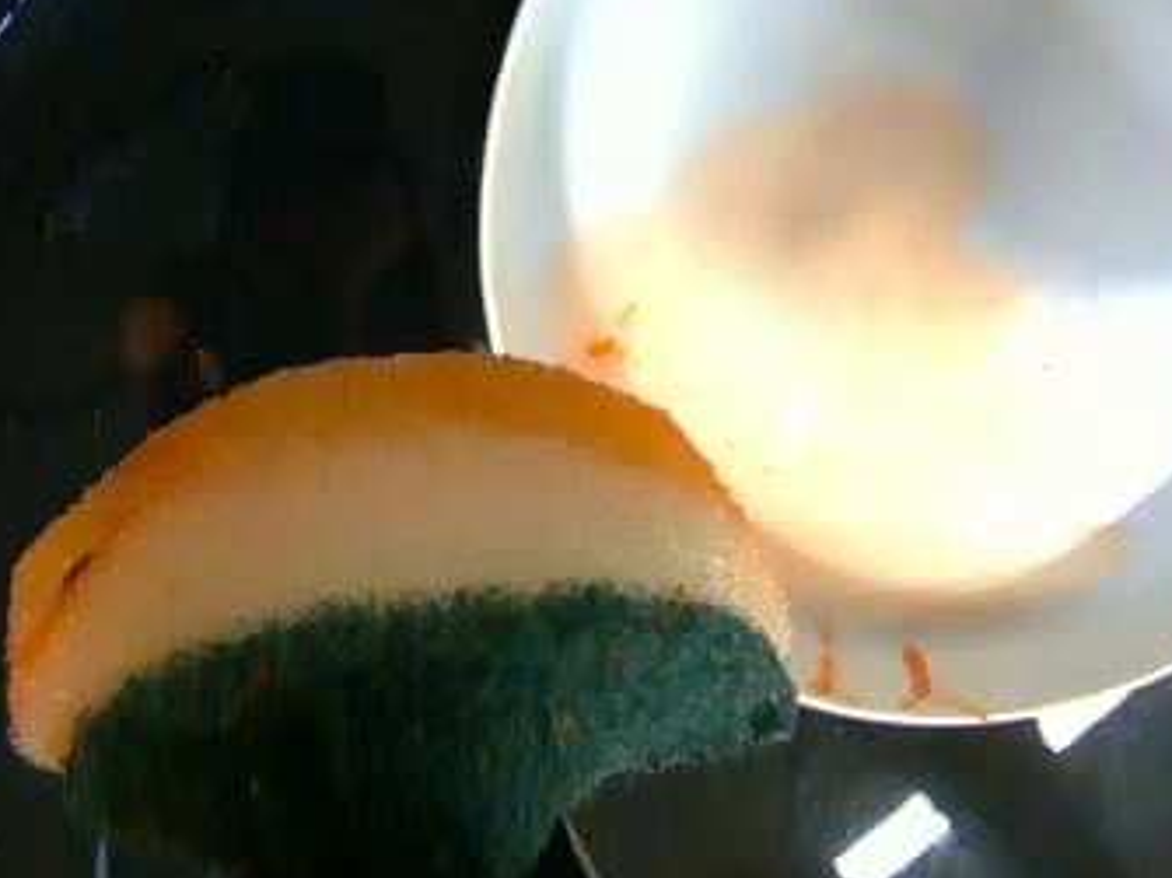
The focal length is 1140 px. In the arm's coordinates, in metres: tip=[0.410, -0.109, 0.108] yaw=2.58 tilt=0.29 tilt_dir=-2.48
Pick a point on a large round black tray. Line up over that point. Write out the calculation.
Large round black tray: at (141, 110)
Spot straight below the gripper: (420, 771)
Gap right in the image ≈ -0.038 m
Gap up in the image ≈ 0.059 m
Image right, in the arm's axes = (cos(yaw), sin(yaw)) = (cos(2.58), sin(2.58)) = (-0.846, 0.533)
Image up, in the arm's axes = (-sin(yaw), cos(yaw)) = (-0.533, -0.846)
Move = gap right × image right + gap up × image up = -0.038 × (-0.846, 0.533) + 0.059 × (-0.533, -0.846) = (0.001, -0.070) m
Target = tip + move = (0.410, -0.109) + (0.001, -0.070) = (0.411, -0.179) m
Distance to move = √(0.001² + (-0.070)²) = 0.070 m
Already lined up (within 0.02 m)? 0.070 ≥ 0.02, so no
